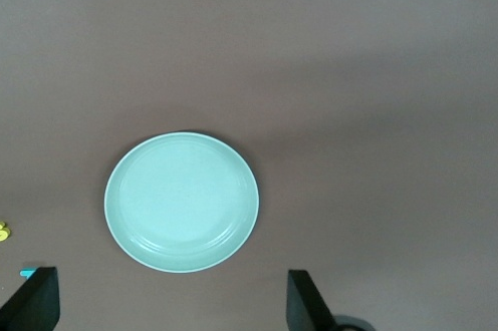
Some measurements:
- camera to the blue plate distance pls
- about 52 centimetres
- Width of the blue plate greater than 9 centimetres?
- yep
